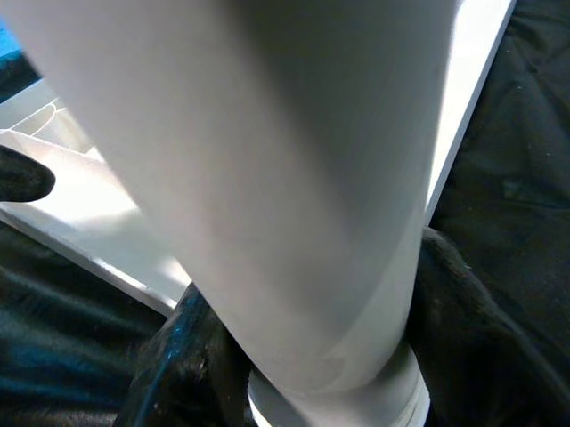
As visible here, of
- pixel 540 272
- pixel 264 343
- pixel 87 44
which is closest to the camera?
pixel 87 44

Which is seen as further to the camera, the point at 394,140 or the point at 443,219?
the point at 443,219

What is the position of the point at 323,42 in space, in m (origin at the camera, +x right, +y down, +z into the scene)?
(0.004, -0.017, 0.036)

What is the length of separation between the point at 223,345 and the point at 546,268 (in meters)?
0.15

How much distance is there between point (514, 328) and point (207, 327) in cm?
4.9

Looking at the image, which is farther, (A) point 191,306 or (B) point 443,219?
(B) point 443,219

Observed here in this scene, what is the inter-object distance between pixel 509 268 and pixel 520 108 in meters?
0.17

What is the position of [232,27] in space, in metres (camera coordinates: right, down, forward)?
(-0.005, -0.018, 0.035)

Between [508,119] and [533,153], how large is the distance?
4.1 centimetres

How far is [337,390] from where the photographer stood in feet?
0.22

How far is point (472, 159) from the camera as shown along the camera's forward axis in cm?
21.9

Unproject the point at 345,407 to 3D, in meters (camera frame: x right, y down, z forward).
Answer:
(0.012, 0.040, 0.072)

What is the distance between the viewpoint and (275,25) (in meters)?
0.04

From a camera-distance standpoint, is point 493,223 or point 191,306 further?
point 493,223

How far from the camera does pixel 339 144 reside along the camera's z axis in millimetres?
44

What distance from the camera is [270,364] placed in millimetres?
64

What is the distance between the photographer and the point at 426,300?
0.06 meters

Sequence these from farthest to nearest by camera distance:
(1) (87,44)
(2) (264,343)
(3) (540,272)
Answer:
(3) (540,272)
(2) (264,343)
(1) (87,44)

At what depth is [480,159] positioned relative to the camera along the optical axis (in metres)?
0.22

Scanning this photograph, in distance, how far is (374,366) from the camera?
6.6cm

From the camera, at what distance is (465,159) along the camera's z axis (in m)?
0.22

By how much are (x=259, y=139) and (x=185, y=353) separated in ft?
0.12
